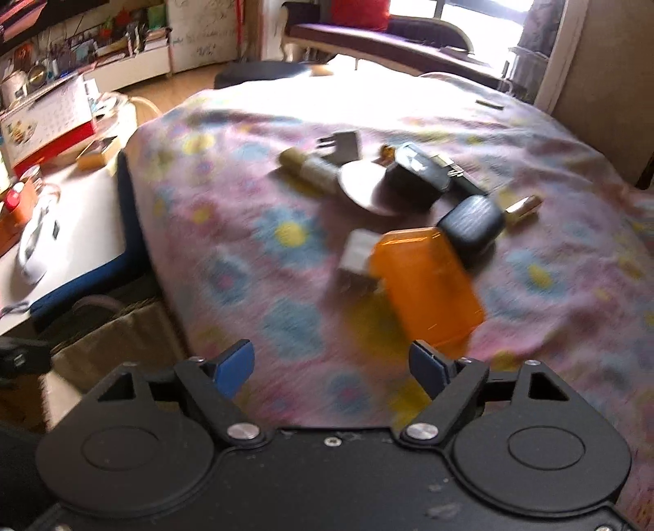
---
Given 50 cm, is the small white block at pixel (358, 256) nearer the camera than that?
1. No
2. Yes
2. Yes
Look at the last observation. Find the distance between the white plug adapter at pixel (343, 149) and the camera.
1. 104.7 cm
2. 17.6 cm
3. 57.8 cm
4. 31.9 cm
4. 31.9 cm
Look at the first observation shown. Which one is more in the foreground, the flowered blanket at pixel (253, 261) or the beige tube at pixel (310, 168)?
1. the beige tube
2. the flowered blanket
2. the flowered blanket
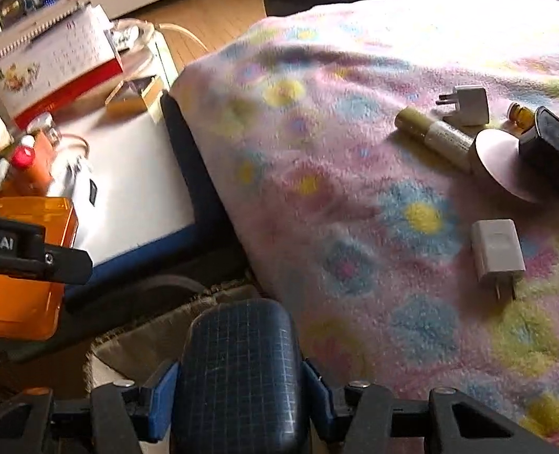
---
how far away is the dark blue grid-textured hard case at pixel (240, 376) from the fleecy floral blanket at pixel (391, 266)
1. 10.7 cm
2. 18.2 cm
2. 18.2 cm
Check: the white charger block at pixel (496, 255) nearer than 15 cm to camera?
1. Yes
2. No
2. No
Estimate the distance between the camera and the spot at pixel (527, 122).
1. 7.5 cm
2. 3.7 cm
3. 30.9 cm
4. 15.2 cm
3. 30.9 cm
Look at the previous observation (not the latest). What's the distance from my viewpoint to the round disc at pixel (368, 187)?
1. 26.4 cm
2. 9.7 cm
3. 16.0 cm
1. 26.4 cm
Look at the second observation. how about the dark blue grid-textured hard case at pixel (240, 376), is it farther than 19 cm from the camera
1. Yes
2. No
2. No
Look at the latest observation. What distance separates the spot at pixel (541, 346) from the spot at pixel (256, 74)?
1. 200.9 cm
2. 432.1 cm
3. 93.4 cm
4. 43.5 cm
4. 43.5 cm
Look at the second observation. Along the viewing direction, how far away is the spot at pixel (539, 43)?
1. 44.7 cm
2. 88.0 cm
1. 44.7 cm
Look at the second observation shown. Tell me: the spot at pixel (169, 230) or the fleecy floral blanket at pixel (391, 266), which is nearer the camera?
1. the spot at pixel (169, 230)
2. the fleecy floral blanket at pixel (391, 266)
2. the fleecy floral blanket at pixel (391, 266)
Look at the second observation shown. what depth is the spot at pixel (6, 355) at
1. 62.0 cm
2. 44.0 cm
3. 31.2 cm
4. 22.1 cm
2. 44.0 cm
